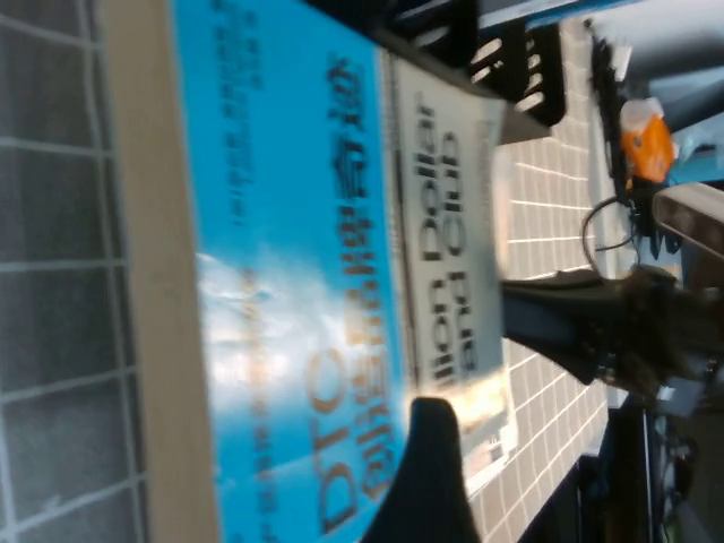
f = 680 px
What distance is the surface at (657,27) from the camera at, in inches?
Approximately 39.2 inches.
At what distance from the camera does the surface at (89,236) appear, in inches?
About 9.3 inches.
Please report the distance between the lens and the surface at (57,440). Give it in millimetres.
Estimated at 220 millimetres.
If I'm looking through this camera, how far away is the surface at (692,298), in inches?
Around 14.1 inches.
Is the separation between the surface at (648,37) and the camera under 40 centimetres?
no
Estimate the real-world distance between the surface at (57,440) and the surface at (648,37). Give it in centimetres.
Around 104.3 centimetres, point to point.
